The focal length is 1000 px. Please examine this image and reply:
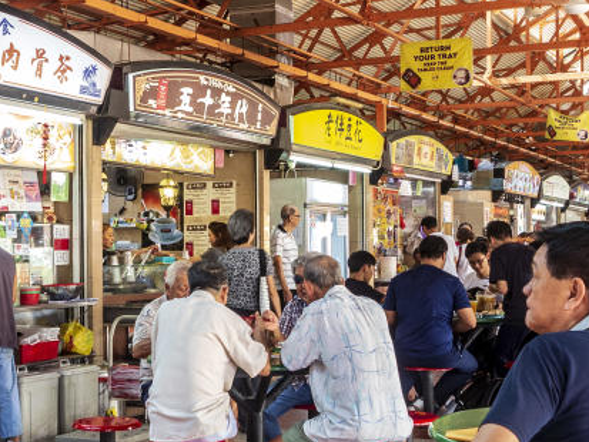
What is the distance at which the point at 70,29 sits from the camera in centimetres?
1154

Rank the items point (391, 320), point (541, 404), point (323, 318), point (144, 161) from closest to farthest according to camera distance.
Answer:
point (541, 404) → point (323, 318) → point (391, 320) → point (144, 161)

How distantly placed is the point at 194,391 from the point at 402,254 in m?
11.3

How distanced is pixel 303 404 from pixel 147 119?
4.30m

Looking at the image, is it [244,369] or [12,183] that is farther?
[12,183]

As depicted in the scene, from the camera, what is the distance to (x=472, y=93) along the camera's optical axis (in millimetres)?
24951

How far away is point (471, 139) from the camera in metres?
26.1

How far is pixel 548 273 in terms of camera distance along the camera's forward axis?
2515mm

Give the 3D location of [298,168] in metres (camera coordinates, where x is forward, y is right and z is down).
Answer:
(13.86, 0.05, -0.71)

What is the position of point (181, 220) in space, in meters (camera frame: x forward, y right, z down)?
(12.48, -1.41, -0.01)

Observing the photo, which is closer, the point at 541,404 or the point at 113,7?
the point at 541,404

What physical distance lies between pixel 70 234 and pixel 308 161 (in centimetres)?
463

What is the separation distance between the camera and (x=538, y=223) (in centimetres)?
2900

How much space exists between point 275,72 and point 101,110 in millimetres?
4325

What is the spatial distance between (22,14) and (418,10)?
599cm

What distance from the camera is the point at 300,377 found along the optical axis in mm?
5632

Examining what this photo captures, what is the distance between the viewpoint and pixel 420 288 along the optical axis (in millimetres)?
7054

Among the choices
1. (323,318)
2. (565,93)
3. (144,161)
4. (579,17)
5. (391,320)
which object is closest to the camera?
(323,318)

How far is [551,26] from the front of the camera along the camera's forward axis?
22426mm

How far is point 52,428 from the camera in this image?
786 centimetres

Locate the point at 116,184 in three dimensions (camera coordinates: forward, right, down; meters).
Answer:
(12.35, -2.22, -0.45)

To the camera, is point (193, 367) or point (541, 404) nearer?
point (541, 404)

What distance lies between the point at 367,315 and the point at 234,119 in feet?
20.2
